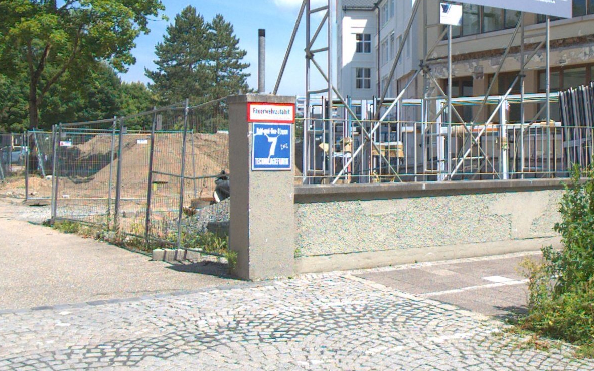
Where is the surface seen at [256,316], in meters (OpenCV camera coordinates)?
(-0.36, 1.12, 7.37)

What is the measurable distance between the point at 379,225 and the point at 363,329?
3063mm

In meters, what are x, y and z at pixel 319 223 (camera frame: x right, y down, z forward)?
(0.27, 0.42, 9.44)

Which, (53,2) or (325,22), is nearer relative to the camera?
(325,22)

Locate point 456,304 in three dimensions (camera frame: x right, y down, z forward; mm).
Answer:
(1566, 1112, 7872)

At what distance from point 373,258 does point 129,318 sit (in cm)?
357

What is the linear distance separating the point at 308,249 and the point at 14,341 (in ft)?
12.2

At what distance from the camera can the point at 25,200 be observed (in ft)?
85.1

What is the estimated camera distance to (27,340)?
6.54m

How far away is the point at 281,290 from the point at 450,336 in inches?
93.5

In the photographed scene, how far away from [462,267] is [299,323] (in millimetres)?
3331

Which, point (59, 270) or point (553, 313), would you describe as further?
point (59, 270)

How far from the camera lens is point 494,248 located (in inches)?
429

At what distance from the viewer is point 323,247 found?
374 inches

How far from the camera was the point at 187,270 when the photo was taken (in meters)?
9.69

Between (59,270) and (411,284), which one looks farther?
(59,270)

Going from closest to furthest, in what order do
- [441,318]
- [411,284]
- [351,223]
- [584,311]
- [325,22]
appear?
1. [584,311]
2. [441,318]
3. [411,284]
4. [351,223]
5. [325,22]

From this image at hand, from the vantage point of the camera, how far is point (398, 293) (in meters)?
8.51

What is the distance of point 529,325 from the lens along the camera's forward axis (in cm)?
707

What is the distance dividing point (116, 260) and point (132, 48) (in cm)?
2285

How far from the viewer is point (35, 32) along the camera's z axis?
31.6m

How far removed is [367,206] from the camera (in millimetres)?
9808

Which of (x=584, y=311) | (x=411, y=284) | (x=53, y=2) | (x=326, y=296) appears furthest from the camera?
(x=53, y=2)
